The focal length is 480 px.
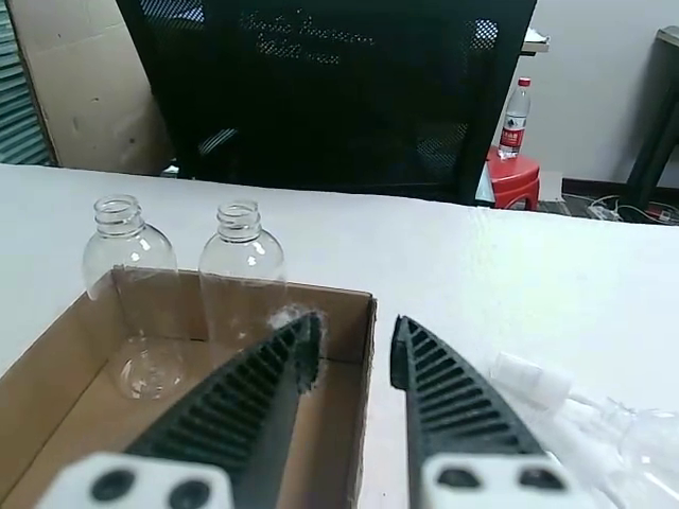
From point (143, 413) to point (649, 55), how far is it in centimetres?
235.2

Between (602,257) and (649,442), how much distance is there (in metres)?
0.197

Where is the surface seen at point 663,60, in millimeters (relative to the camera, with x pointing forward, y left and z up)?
(1972, -1298, 801)

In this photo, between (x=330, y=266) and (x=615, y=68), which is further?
(x=615, y=68)

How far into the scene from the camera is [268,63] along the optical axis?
1.981ft

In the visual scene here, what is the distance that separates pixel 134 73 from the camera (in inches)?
67.20

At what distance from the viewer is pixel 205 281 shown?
0.771ft

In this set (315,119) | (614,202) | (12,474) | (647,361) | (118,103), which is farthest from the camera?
(614,202)

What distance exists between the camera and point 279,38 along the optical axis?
581 millimetres

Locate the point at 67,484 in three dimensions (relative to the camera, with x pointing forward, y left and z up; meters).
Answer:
(0.072, 0.042, -0.034)

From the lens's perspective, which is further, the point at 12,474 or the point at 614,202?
the point at 614,202

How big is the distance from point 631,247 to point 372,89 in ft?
1.161

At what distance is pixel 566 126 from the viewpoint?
217.1 cm

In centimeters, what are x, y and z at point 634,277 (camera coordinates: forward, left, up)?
(39.3, -23.4, -1.8)

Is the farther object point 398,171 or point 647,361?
point 398,171

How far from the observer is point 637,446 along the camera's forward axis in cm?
25.3

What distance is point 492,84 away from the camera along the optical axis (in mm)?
589

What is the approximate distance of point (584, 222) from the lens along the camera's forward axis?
46.6 cm

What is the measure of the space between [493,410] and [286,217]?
0.372m

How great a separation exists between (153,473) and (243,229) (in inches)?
6.22

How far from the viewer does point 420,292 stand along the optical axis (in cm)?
36.5

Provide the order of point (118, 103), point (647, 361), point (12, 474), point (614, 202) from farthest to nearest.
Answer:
point (614, 202) → point (118, 103) → point (647, 361) → point (12, 474)

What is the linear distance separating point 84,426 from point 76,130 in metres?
1.429
